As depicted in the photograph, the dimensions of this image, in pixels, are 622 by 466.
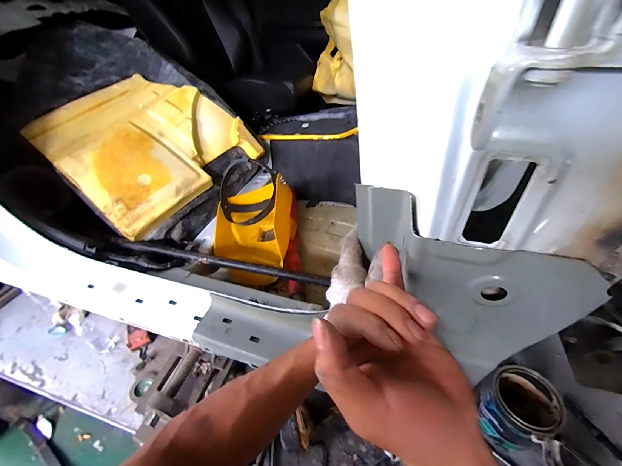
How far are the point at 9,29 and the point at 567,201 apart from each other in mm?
2139

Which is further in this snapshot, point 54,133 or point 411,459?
point 54,133

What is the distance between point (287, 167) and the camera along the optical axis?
109.0 centimetres

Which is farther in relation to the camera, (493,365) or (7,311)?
(7,311)

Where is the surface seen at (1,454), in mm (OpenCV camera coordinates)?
(-1538, 1103, 1403)

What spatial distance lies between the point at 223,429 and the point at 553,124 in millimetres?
386

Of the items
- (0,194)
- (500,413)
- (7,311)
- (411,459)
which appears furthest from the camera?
(7,311)

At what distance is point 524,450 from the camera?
742 mm

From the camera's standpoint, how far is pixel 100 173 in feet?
2.631

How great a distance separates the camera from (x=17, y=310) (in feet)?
4.272

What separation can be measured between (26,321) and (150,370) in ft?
2.345

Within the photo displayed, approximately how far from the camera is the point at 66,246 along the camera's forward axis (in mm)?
711

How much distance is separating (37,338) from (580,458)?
1903 mm

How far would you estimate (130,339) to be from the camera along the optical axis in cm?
105.6

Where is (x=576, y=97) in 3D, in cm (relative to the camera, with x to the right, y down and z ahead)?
(14.6, -7.5, 15.6)

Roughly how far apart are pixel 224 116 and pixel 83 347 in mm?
1068

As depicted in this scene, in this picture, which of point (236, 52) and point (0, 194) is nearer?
point (0, 194)

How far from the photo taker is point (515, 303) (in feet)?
0.824

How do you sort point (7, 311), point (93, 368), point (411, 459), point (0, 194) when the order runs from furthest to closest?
1. point (7, 311)
2. point (93, 368)
3. point (0, 194)
4. point (411, 459)

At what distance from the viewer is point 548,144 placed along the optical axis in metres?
0.173

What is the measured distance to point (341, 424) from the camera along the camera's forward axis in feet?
2.669

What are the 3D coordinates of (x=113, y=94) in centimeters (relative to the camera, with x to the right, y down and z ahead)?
(-64.1, -45.2, 91.7)

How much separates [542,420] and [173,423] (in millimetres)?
940
